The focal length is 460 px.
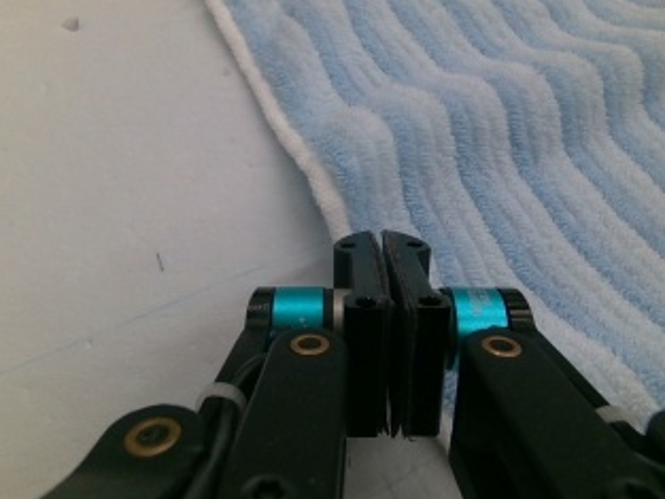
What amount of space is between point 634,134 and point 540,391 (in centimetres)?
12.9

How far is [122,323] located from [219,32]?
110 millimetres

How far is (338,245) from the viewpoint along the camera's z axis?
9.5 centimetres

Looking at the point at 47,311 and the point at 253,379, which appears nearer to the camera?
the point at 253,379

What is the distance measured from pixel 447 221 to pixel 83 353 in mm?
98

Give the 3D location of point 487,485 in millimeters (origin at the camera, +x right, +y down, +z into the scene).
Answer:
(23, 35, 68)

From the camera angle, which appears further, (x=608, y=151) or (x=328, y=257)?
(x=608, y=151)

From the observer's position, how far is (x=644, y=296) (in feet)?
0.40

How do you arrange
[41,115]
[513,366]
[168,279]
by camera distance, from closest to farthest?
[513,366] < [168,279] < [41,115]

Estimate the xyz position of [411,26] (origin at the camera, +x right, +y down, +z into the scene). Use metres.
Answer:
(0.029, -0.083, 0.172)

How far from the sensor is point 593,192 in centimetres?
13.8

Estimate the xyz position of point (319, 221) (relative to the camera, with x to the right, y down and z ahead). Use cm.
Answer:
(-0.3, -0.8, 12.6)

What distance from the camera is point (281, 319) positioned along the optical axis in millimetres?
81

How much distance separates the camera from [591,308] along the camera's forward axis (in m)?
0.12

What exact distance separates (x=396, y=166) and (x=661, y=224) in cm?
7.9

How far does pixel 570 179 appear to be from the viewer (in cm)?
14.0

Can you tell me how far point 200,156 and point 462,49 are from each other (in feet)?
0.34

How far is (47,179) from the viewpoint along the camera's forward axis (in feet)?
0.42

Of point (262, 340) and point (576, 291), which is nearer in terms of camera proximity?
point (262, 340)

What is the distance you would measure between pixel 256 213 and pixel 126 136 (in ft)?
0.16

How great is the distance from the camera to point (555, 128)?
15.1 cm

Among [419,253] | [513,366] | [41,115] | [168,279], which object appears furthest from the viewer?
[41,115]

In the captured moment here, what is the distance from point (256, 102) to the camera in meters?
0.15
